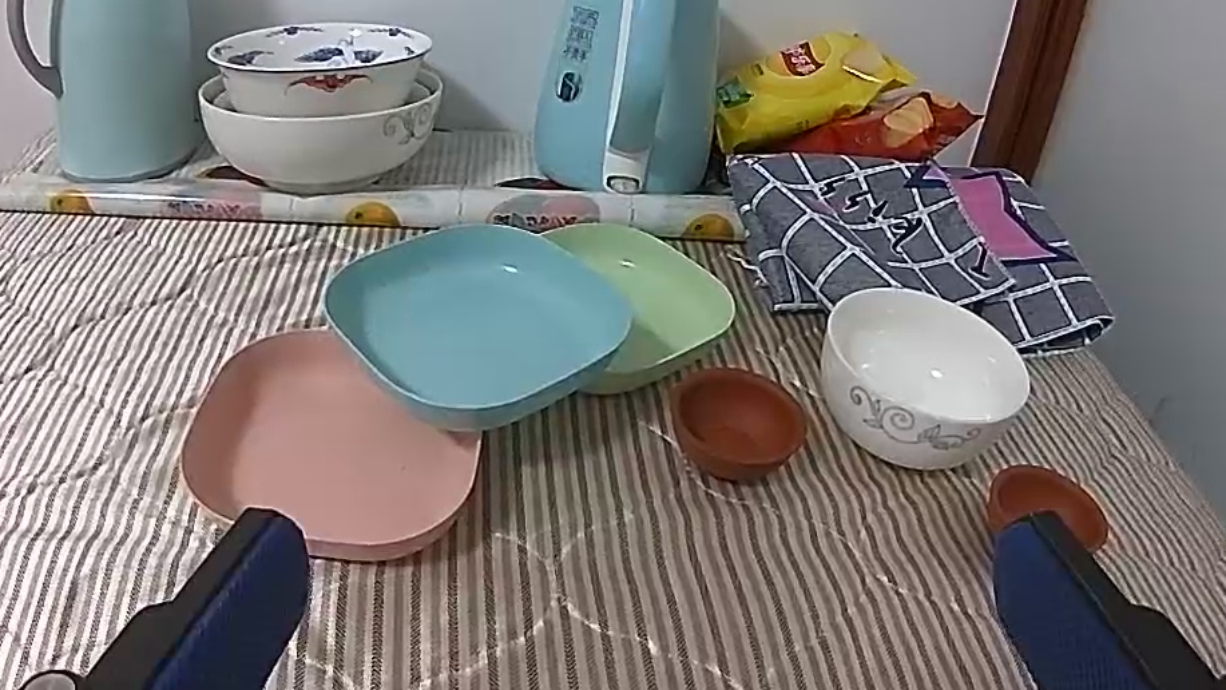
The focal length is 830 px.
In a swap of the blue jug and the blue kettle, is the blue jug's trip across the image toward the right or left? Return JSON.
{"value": "right"}
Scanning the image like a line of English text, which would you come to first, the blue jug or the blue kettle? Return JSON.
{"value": "the blue jug"}
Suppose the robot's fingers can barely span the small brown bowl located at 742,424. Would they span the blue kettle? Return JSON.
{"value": "no"}
